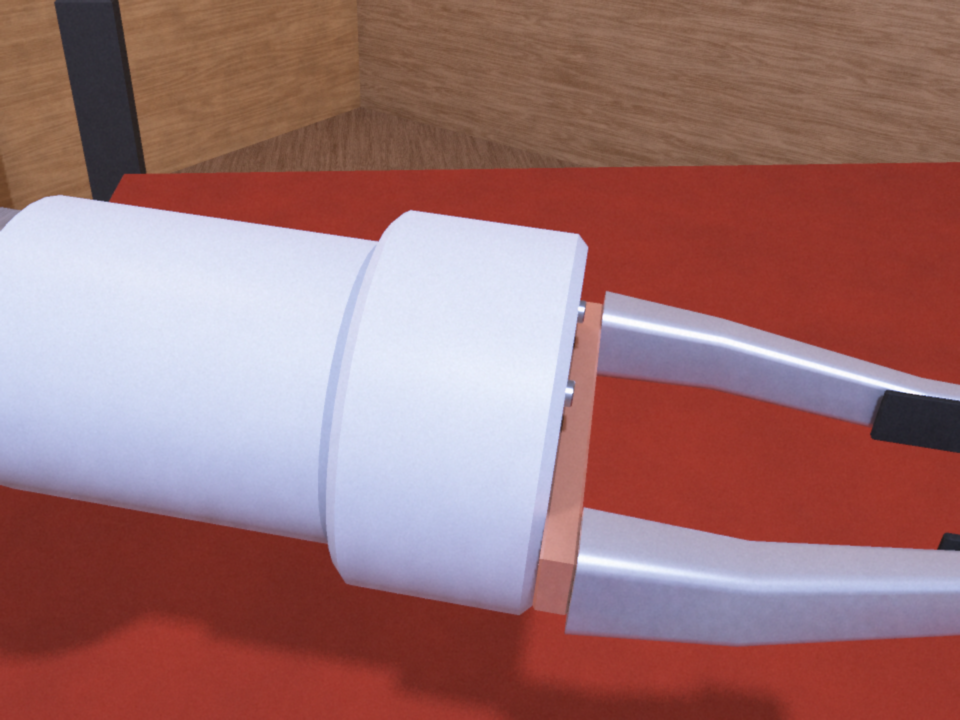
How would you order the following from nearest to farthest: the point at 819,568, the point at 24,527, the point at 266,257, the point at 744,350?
1. the point at 819,568
2. the point at 266,257
3. the point at 744,350
4. the point at 24,527

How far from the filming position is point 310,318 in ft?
0.576

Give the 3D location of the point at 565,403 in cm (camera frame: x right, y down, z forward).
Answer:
(1.5, 0.8, 17.5)

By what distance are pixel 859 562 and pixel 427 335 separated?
0.265 ft

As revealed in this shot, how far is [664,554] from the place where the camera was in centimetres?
15.4

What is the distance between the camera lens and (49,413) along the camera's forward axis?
0.179 m

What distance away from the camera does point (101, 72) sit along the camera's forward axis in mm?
1374

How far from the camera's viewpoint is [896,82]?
2.190 meters

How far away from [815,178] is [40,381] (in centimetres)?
80.7

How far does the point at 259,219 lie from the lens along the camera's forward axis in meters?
0.760

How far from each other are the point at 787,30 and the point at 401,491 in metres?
2.379

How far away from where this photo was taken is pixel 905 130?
222.1cm

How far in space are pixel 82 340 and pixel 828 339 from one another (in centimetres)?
53.7

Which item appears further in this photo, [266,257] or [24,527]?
[24,527]

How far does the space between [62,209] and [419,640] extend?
26.1 centimetres

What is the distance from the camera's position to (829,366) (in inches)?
8.61

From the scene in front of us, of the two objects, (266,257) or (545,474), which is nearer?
(545,474)

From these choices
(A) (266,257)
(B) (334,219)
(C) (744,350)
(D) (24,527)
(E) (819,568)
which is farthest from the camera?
(B) (334,219)

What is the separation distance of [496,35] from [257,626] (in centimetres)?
257.5

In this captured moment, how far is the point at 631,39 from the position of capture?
252.3 cm

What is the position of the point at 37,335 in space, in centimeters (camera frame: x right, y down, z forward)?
(-8.1, -0.4, 17.7)

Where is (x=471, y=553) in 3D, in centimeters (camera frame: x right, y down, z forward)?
(-0.1, 3.4, 17.0)
